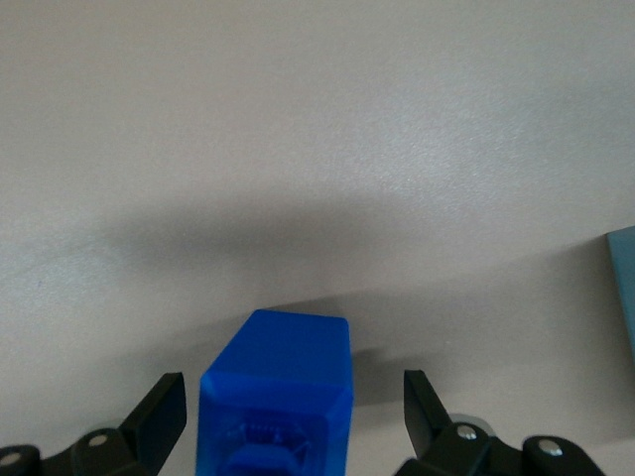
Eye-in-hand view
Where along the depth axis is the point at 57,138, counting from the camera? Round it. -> 17 cm
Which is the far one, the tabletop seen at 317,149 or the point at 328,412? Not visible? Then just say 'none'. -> the tabletop seen at 317,149
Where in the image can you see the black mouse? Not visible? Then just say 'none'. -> none
